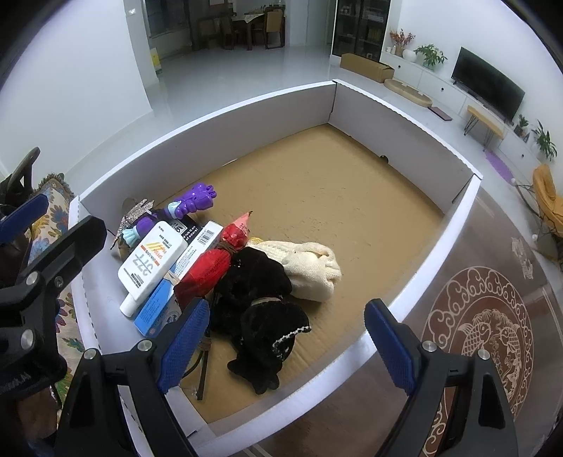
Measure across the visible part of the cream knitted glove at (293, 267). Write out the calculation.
Real size ≈ 4.7 cm
Endpoints: (291, 294), (295, 243)
Size in pixels = √((295 - 291)² + (294 - 243)²) = 51 px
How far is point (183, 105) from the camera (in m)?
1.418
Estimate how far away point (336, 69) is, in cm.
198.8
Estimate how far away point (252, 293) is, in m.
0.168
